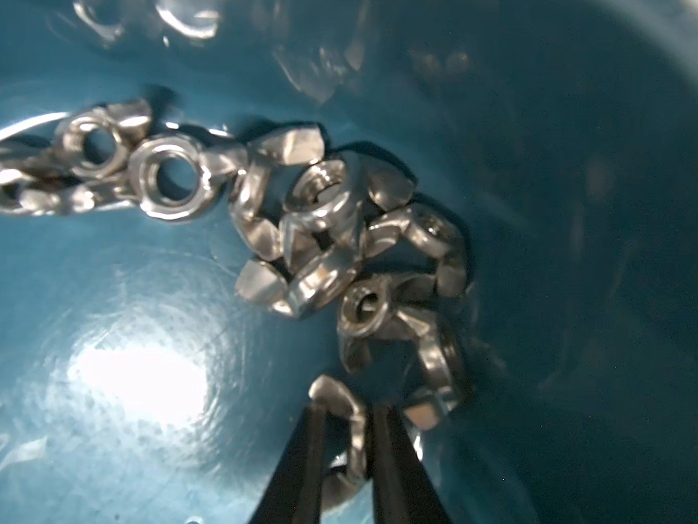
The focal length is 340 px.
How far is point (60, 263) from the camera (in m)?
0.084
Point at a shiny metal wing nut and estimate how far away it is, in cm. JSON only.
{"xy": [124, 121], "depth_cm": 7.8}
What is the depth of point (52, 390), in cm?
8.7
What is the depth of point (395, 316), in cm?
8.9
